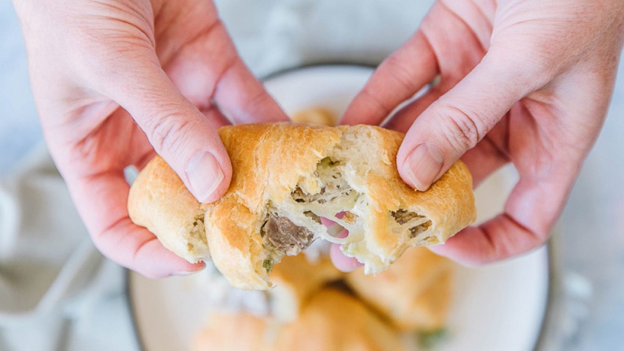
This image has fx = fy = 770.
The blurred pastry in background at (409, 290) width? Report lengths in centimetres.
approximately 5.1 centimetres
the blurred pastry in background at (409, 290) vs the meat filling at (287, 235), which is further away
the blurred pastry in background
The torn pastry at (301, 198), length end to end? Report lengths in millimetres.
approximately 122 millimetres
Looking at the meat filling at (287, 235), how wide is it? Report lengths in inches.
approximately 0.7 inches
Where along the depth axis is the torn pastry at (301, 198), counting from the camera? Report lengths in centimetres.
approximately 27.6 centimetres
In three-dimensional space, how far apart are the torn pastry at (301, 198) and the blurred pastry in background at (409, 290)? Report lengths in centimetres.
approximately 15.0 centimetres
